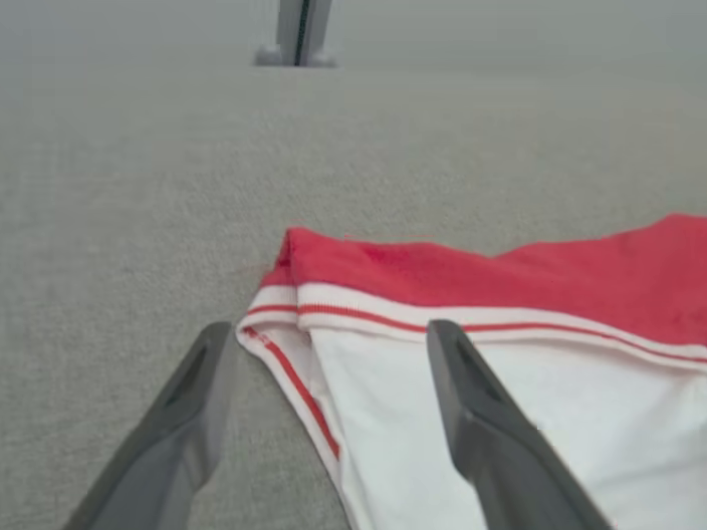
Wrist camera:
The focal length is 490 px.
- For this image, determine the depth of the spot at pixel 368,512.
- I'd say 145 mm.
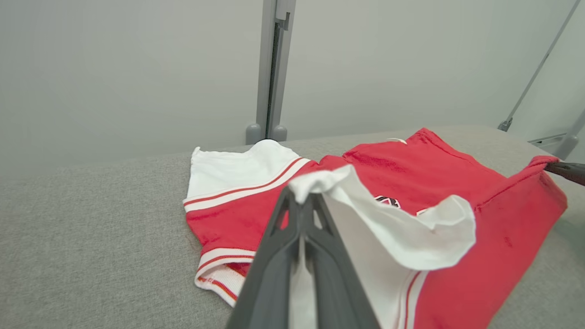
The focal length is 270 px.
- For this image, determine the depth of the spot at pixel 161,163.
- I'd say 323 mm.
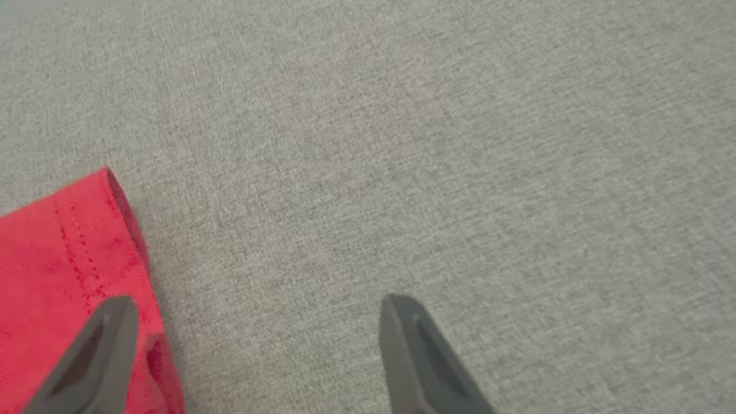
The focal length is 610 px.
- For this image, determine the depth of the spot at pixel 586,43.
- I'd say 199 mm.
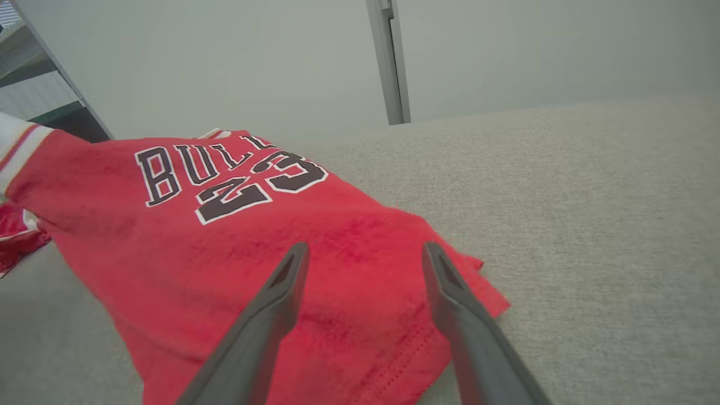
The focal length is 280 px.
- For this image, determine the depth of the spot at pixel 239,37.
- I'd say 643 mm.
